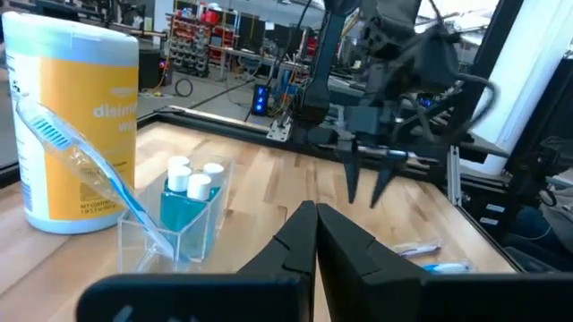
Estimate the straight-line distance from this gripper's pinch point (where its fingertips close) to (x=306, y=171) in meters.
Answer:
0.50

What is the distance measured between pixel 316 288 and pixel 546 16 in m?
3.68

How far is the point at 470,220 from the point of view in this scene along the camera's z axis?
558mm

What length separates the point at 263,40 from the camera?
13.305 ft

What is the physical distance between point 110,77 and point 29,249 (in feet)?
0.62

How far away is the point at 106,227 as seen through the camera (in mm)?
330

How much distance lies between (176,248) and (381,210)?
37.6cm

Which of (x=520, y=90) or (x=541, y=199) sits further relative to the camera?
(x=520, y=90)

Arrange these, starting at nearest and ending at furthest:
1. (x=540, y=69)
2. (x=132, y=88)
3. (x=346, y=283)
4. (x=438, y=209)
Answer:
1. (x=346, y=283)
2. (x=132, y=88)
3. (x=438, y=209)
4. (x=540, y=69)

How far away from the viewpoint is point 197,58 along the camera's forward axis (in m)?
4.23

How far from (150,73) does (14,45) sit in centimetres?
423.1

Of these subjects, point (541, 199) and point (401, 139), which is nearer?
point (401, 139)

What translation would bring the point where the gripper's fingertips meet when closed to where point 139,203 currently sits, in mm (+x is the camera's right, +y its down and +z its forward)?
(-142, 16, 144)

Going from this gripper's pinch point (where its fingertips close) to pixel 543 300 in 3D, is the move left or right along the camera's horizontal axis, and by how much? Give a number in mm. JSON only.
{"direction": "right", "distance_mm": 21}

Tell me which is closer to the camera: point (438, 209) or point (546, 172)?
point (438, 209)

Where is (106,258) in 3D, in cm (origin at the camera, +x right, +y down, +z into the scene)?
(-18.8, 9.7, 29.5)

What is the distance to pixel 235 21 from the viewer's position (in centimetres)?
404.6

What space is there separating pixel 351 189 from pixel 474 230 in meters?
0.28

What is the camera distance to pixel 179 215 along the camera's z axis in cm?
29.5

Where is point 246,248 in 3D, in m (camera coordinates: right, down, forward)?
(-0.052, 0.103, 0.354)

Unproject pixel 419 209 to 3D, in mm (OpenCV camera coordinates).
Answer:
(249, 87, 552)

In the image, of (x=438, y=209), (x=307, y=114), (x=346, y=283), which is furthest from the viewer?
(x=307, y=114)

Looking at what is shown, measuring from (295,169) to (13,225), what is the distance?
428 millimetres

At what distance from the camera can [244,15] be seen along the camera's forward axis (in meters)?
4.01

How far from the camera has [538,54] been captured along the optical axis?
2812 mm

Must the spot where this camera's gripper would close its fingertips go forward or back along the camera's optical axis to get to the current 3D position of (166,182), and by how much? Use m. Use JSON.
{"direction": "forward", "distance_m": 0.197}

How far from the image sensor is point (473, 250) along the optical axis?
457mm
